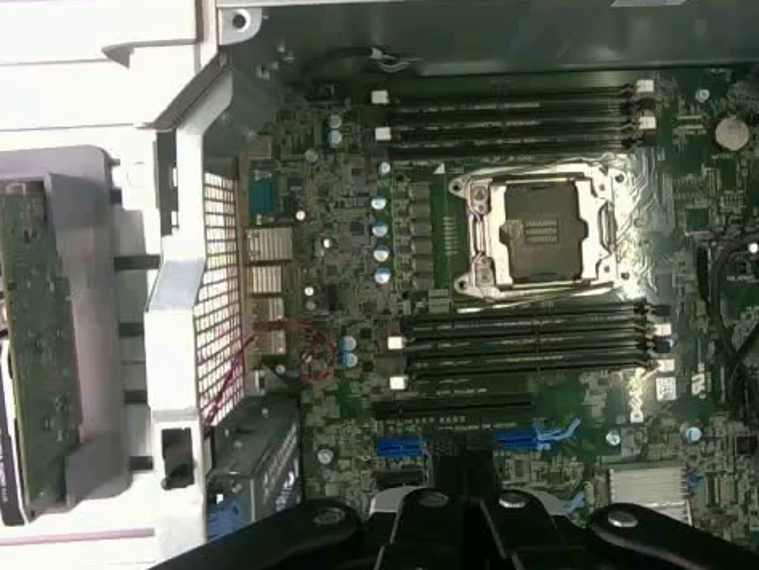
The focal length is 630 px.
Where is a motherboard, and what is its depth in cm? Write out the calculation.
Position in the image: (480, 251)
Endpoints: (250, 320), (708, 310)
Size in pixels = sqrt((708 - 250)**2 + (320 - 310)**2) = 458 px
True size ~ 25.7 cm
Distance from the camera = focal length * true size / size in pixels = 630 * 25.7 / 458 = 35.4 cm
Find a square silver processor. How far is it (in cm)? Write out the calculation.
Position in the image: (541, 220)
Endpoints: (469, 234), (614, 227)
Size in pixels = sqrt((614 - 469)**2 + (234 - 227)**2) = 145 px
True size ~ 8.3 cm
Distance from the camera = focal length * true size / size in pixels = 630 * 8.3 / 145 = 36.1 cm
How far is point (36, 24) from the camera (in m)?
0.38
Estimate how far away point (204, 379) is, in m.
0.26
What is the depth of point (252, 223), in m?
0.35
